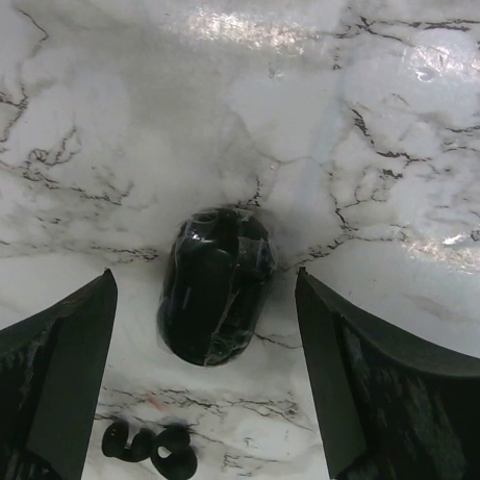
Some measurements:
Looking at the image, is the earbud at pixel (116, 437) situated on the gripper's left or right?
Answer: For the earbud at pixel (116, 437), it's left.
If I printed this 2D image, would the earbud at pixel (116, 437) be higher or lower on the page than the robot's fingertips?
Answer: The earbud at pixel (116, 437) is lower in the 2D image.
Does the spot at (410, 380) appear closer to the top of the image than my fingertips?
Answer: No.
